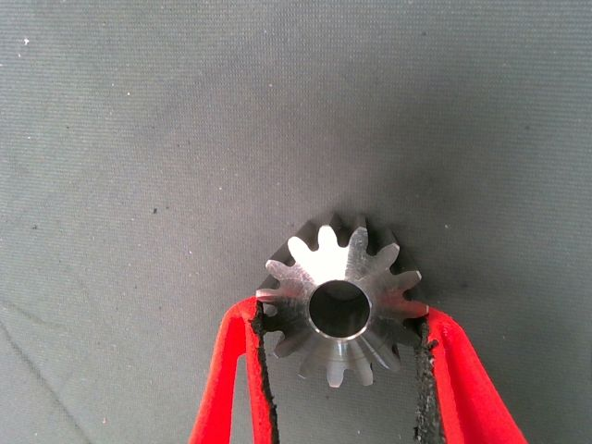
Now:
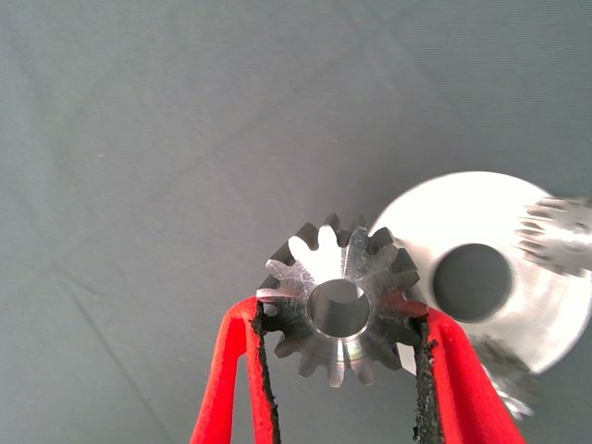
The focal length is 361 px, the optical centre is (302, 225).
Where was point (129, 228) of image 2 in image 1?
[97, 200]
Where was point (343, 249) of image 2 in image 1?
moved
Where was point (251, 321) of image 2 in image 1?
on the gripper
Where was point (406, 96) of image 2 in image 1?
out of view
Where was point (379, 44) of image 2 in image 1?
out of view
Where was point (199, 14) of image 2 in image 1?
out of view
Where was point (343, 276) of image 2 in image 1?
moved
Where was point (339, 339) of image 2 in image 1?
moved
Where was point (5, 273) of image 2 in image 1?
out of view
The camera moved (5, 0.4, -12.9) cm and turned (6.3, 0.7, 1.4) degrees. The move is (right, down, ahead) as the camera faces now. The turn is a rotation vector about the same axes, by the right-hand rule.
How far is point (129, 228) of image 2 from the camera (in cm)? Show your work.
Same point in image 1: (97, 200)
Lens distortion: small
Without the rotation = (97, 200) rotated by (-6.3, -0.7, -1.4) degrees = (91, 245)
Shift in x = 91 − 129 = -38 px
Pixels from centre = 91 − 302 = -211 px
Depth = (focal length × move right − pixels from centre × move ahead) ÷ shift = (361 × 5 − (-211) × (-12.9)) ÷ (-38) = (1805 − 2721.9) ÷ (-38) = -916.9 ÷ (-38) = 24.1 cm
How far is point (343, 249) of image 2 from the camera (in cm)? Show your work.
Same point in image 1: it moved, so can't triangulate
Depth by eye ≈ 8.4 cm
